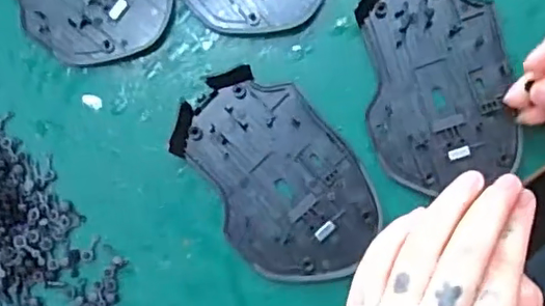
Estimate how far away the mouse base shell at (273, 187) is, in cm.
29.9
